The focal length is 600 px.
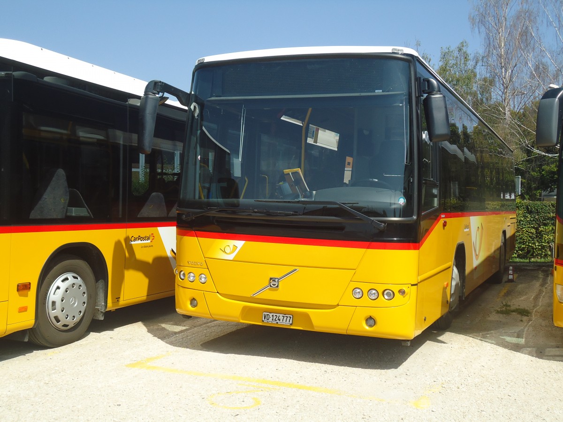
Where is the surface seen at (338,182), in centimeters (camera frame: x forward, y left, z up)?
(606, -57, 29)

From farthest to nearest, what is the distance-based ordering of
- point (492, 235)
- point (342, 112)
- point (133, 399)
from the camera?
point (492, 235)
point (342, 112)
point (133, 399)

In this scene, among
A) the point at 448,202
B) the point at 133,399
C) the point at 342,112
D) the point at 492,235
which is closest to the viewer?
the point at 133,399

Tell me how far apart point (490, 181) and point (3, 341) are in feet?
28.7

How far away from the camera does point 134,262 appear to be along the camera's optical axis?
318 inches

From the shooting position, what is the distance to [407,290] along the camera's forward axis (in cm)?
588

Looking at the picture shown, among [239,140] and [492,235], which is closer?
[239,140]

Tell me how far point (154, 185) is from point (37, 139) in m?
2.25

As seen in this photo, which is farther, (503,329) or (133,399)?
(503,329)

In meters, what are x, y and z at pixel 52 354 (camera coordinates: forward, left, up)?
(6.66, 2.53, -1.59)

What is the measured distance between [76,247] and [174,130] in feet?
8.67

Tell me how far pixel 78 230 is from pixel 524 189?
31.2 m

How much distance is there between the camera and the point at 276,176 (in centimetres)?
627

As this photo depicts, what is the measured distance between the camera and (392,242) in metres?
5.81

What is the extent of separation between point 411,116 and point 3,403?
4518 mm

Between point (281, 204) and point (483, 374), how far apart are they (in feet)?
8.84

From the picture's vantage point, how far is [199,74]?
6.84m

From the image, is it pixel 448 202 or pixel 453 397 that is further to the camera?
pixel 448 202

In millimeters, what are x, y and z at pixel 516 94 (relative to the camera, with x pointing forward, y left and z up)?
(37125, -14499, 7156)

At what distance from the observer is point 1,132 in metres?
6.06

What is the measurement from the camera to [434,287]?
676cm

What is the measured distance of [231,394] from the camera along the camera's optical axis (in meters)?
5.27

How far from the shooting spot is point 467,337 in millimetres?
7934
